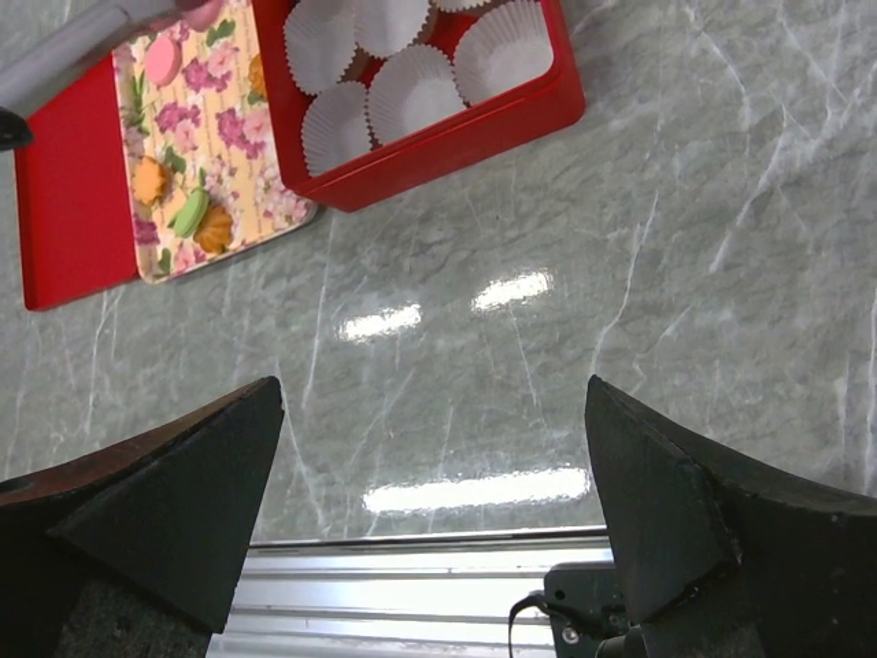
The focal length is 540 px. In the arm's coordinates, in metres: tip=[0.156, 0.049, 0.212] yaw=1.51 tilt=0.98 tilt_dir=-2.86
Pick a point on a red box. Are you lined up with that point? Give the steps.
Red box: at (543, 106)
Where the gripper would land, going straight down: (593, 362)
Gap right in the image ≈ -0.020 m
Gap up in the image ≈ 0.150 m
Image right, in the arm's axes = (cos(yaw), sin(yaw)) = (cos(1.51), sin(1.51)) = (0.061, 0.998)
Image up, in the arm's axes = (-sin(yaw), cos(yaw)) = (-0.998, 0.061)
Move = gap right × image right + gap up × image up = -0.020 × (0.061, 0.998) + 0.150 × (-0.998, 0.061) = (-0.151, -0.011) m
Goal = tip + move = (0.156, 0.049) + (-0.151, -0.011) = (0.005, 0.038) m
Length of the move = √((-0.151)² + (-0.011)²) = 0.151 m
Lined up (within 0.02 m)? 0.151 ≥ 0.02, so no
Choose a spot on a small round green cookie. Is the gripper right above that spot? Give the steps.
Small round green cookie: at (189, 215)
Where the gripper would land, going straight down: (593, 362)
Gap right in the image ≈ -0.331 m
Gap up in the image ≈ 0.117 m
Image right, in the arm's axes = (cos(yaw), sin(yaw)) = (cos(1.51), sin(1.51)) = (0.061, 0.998)
Image up, in the arm's axes = (-sin(yaw), cos(yaw)) = (-0.998, 0.061)
Move = gap right × image right + gap up × image up = -0.331 × (0.061, 0.998) + 0.117 × (-0.998, 0.061) = (-0.137, -0.323) m
Goal = tip + move = (0.156, 0.049) + (-0.137, -0.323) = (0.019, -0.274) m
Length of the move = √((-0.137)² + (-0.323)²) = 0.351 m
Lined up (within 0.02 m)? 0.351 ≥ 0.02, so no
